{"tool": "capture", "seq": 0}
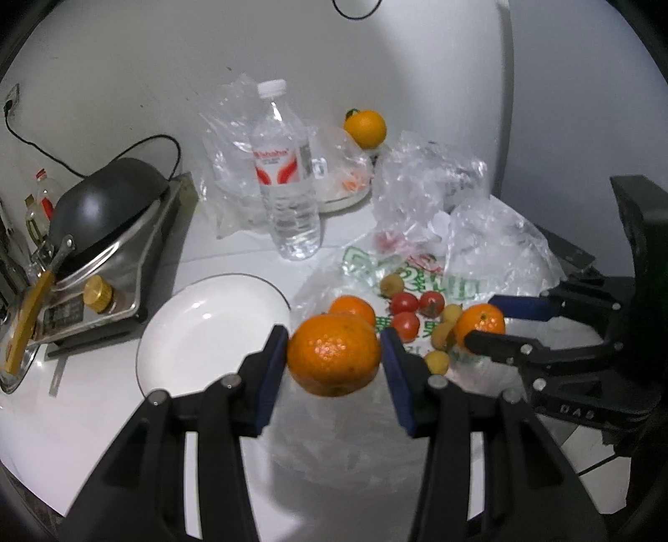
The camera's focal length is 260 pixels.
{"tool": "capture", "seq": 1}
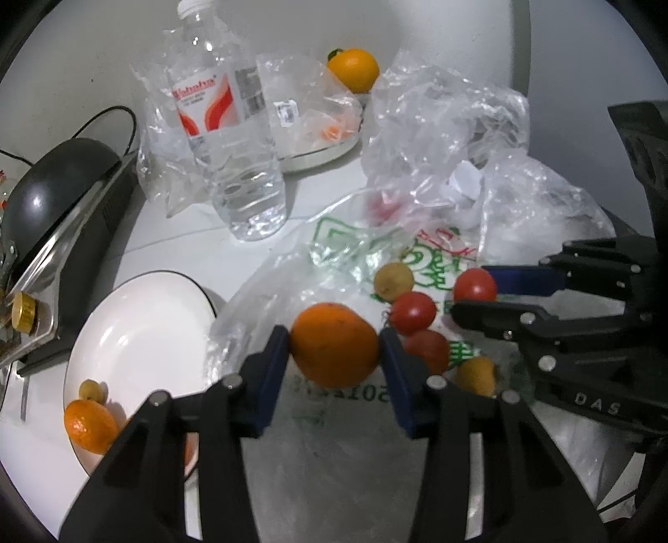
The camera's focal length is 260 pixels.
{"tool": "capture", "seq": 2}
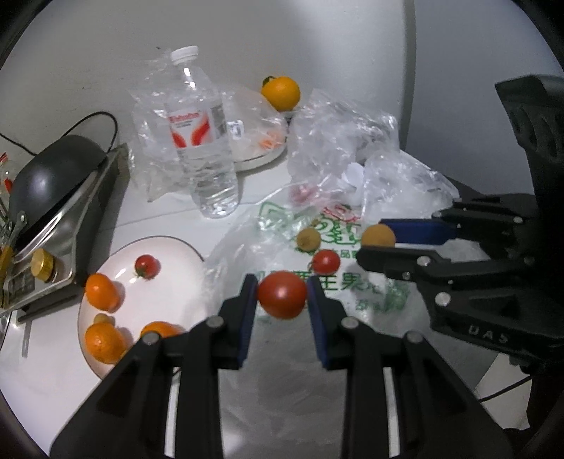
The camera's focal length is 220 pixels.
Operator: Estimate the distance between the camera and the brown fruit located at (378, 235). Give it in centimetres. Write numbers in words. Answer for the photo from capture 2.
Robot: thirteen centimetres
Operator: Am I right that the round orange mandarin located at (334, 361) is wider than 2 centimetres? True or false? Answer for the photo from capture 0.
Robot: true
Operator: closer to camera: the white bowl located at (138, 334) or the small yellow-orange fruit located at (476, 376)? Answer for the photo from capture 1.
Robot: the small yellow-orange fruit
